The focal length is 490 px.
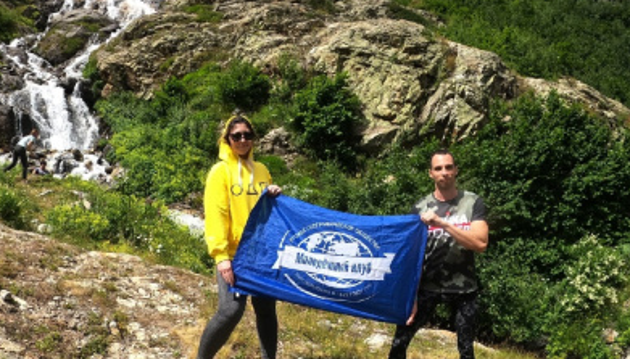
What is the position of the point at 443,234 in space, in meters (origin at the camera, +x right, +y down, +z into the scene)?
(1.20, 0.52, 4.55)

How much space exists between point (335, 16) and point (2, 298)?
22103 millimetres

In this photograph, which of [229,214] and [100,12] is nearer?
[229,214]

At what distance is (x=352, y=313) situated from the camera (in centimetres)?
471

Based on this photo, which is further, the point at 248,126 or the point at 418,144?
the point at 418,144

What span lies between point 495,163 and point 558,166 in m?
1.81

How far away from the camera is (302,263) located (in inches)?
184

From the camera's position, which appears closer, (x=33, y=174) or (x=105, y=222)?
(x=105, y=222)

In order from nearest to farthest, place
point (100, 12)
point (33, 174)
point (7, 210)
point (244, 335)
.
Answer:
point (244, 335)
point (7, 210)
point (33, 174)
point (100, 12)

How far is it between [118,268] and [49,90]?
19.6m

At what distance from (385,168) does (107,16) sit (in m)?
25.9

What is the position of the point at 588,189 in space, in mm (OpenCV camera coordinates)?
(8035, 304, 14483)

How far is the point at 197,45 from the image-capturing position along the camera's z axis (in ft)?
78.1

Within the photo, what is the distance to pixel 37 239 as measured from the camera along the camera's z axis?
796 cm

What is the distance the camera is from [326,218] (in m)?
4.76

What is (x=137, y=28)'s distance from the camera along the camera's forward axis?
2551cm

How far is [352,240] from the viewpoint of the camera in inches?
185

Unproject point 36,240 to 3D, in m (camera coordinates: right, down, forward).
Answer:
(-4.53, 1.00, 7.80)

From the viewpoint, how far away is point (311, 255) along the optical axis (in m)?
4.69

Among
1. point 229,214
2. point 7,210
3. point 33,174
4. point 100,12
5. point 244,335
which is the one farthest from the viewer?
point 100,12

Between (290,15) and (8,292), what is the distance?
2091cm

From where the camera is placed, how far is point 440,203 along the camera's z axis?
464cm

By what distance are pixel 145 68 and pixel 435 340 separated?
64.0ft
